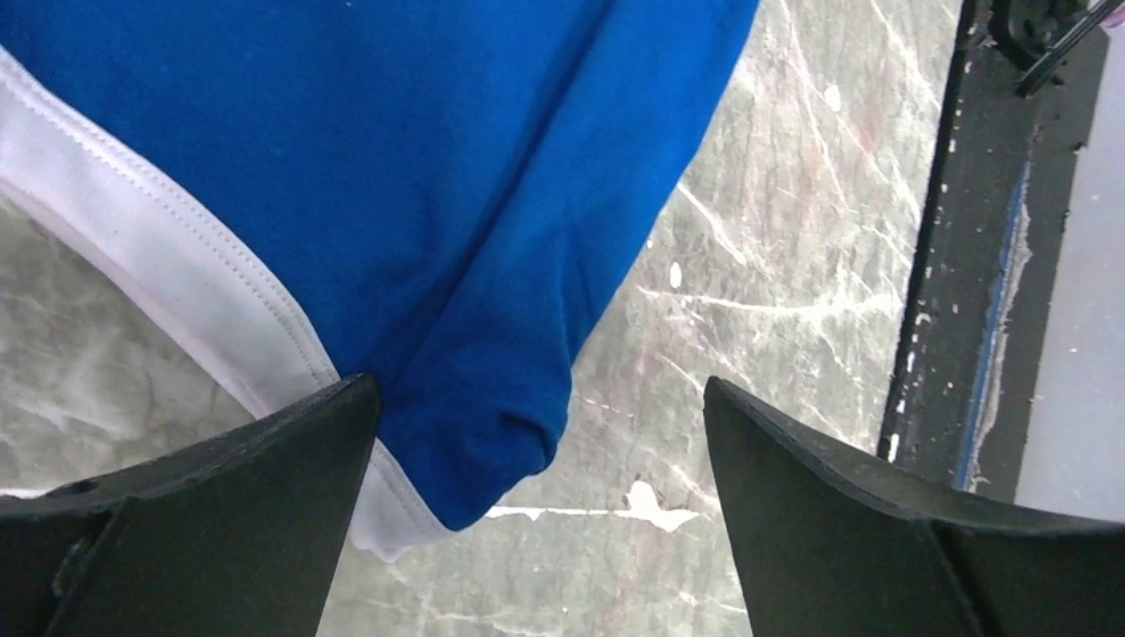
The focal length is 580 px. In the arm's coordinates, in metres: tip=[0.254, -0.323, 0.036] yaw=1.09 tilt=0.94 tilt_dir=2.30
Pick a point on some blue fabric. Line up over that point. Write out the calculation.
Blue fabric: pixel (435, 149)
Spot straight below the gripper: (531, 387)
Gap right in the image ≈ -0.025 m
Gap up in the image ≈ 0.060 m
Image right, in the arm's axes = (cos(yaw), sin(yaw)) = (cos(1.09), sin(1.09)) = (0.462, 0.887)
Image up, in the arm's axes = (-sin(yaw), cos(yaw)) = (-0.887, 0.462)
Move = gap right * image right + gap up * image up = -0.025 * (0.462, 0.887) + 0.060 * (-0.887, 0.462) = (-0.065, 0.006) m
Goal = tip + move = (0.254, -0.323) + (-0.065, 0.006) = (0.189, -0.317) m
Distance to move = sqrt((-0.065)^2 + 0.006^2) = 0.065 m
Lined up before moving (within 0.02 m)? 0.065 >= 0.02, so no
